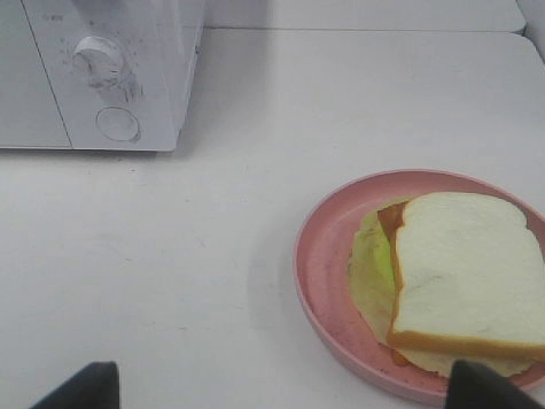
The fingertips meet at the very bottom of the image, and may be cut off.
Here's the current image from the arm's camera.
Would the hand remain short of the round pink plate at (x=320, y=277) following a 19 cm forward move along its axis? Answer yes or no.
Yes.

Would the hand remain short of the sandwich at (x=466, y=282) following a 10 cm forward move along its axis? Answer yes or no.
Yes.

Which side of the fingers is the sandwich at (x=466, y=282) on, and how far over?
12.7 cm to the right.

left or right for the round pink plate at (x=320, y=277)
Right.

